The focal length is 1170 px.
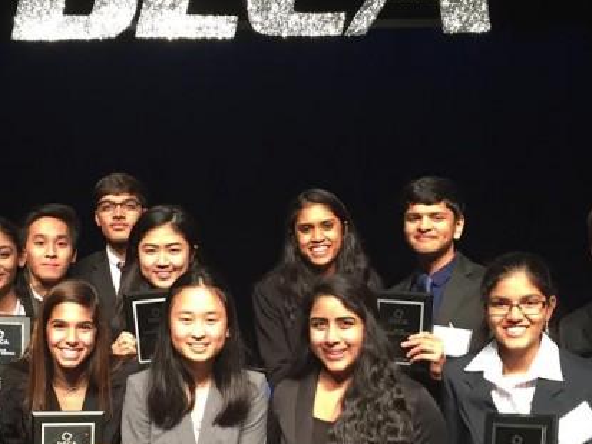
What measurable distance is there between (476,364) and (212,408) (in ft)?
2.43

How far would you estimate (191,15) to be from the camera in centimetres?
654

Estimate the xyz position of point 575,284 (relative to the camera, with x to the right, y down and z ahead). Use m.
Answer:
(1.81, 0.41, 7.68)

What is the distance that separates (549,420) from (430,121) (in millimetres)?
4604

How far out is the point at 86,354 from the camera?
3321 mm

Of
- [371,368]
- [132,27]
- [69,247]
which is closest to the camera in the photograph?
[371,368]

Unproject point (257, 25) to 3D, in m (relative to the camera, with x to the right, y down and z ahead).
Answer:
(-0.22, -1.08, 6.49)

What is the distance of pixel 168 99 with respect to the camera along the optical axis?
739cm

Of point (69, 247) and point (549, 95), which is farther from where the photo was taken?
point (549, 95)

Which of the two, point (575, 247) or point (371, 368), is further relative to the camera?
point (575, 247)

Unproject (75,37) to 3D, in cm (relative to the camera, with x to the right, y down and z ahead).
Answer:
(-123, -102, 652)

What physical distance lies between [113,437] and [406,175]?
4482 mm

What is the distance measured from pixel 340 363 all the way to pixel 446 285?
3.00 ft

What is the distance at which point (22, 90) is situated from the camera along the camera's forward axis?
7281mm

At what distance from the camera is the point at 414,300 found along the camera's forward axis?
11.8 feet

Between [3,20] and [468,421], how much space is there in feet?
14.9

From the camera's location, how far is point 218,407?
317cm

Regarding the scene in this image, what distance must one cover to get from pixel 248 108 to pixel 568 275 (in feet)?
7.66

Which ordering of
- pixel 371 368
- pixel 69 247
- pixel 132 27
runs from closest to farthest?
1. pixel 371 368
2. pixel 69 247
3. pixel 132 27

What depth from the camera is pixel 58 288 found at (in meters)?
3.29

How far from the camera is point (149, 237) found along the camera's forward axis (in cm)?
400

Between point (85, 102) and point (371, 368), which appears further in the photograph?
point (85, 102)

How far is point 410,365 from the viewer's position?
145 inches
